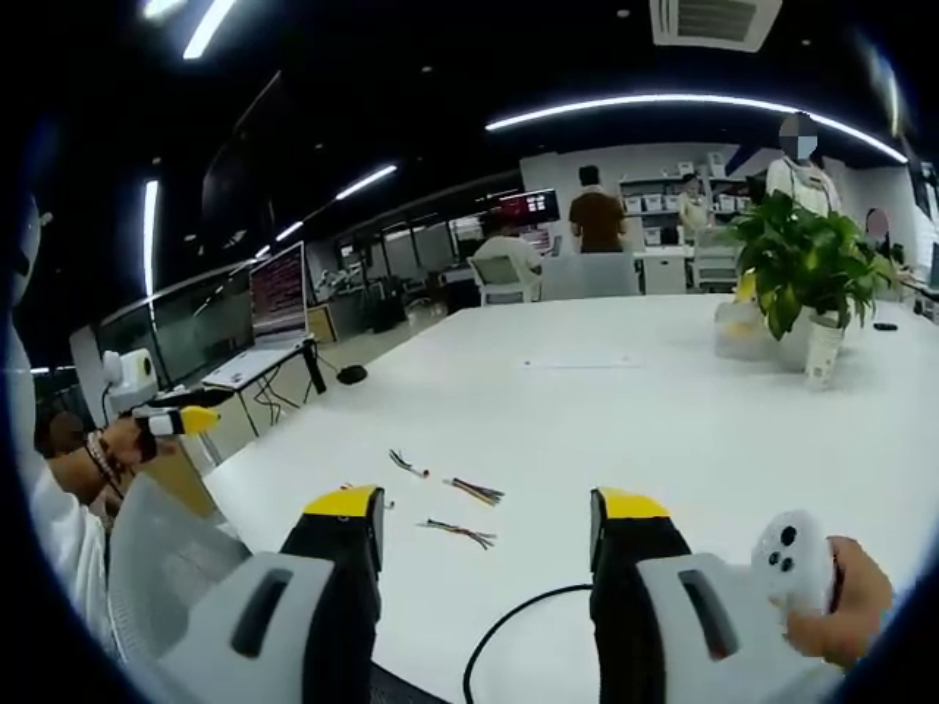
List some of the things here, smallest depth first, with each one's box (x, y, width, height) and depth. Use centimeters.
- colored wire bundle: [447, 478, 58, 28]; 32.6 cm
- white laptop: [202, 242, 106, 147]; 71.6 cm
- black computer monitor: [249, 242, 58, 100]; 71.6 cm
- black computer mouse: [336, 365, 32, 21]; 76.2 cm
- white chair: [541, 252, 99, 49]; 134.1 cm
- white chair: [693, 227, 46, 65]; 203.1 cm
- white chair: [468, 255, 72, 52]; 253.7 cm
- black computer monitor: [499, 189, 60, 38]; 304.8 cm

